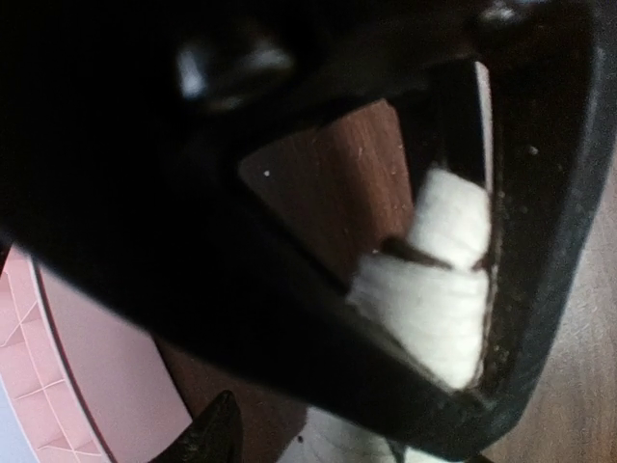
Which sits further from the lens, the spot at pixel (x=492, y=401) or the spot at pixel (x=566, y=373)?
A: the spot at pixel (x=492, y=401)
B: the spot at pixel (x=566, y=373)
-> B
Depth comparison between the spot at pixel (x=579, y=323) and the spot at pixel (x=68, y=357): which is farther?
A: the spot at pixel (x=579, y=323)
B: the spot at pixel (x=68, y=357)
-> B
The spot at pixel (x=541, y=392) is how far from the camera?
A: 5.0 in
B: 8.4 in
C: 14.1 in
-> A
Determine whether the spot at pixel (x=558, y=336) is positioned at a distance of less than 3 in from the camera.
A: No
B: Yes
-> A
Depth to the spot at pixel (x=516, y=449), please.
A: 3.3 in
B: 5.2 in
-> B
